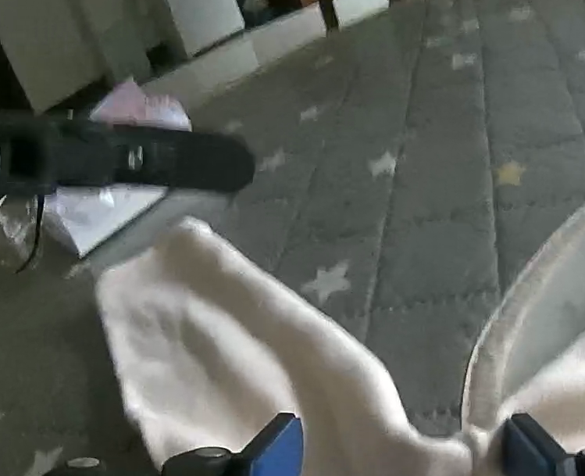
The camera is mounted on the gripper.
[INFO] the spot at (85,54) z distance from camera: 395 centimeters
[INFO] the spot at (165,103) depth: 40 centimeters
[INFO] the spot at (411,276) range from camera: 24 centimeters
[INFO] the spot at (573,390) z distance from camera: 16 centimeters
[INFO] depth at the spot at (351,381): 18 centimeters
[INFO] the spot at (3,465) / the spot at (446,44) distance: 44 centimeters
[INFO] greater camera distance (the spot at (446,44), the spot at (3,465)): the spot at (446,44)
